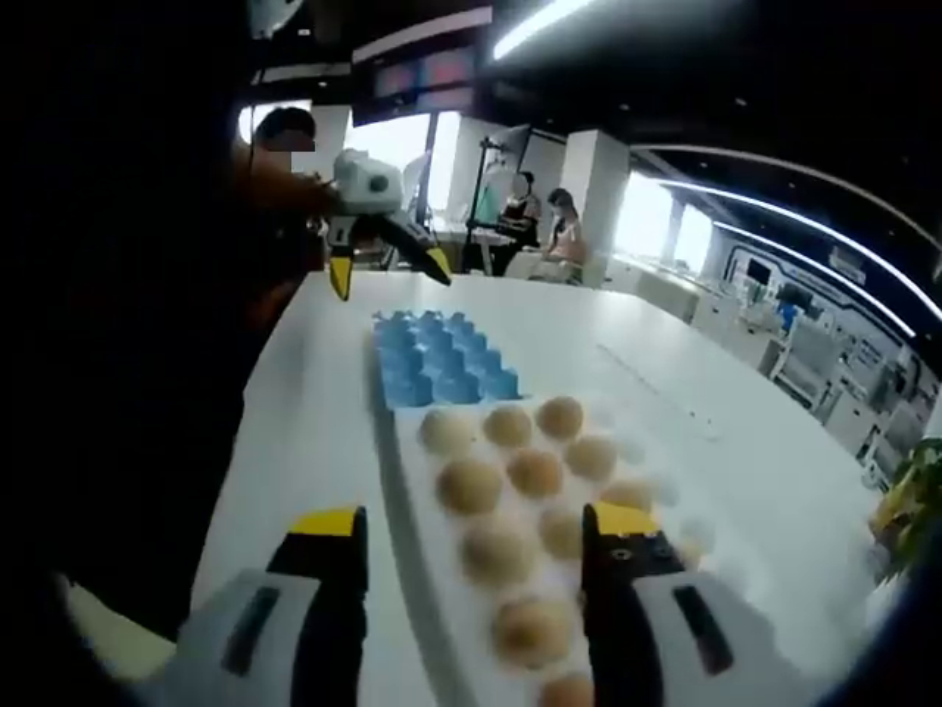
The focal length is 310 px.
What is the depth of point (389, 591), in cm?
13.9
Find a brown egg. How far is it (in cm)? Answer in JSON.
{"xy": [561, 416], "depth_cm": 25.3}
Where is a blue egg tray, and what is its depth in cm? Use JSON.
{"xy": [436, 360], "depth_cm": 33.6}
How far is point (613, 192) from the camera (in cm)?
368.3
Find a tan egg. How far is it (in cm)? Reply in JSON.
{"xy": [468, 482], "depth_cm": 18.4}
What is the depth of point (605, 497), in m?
0.191
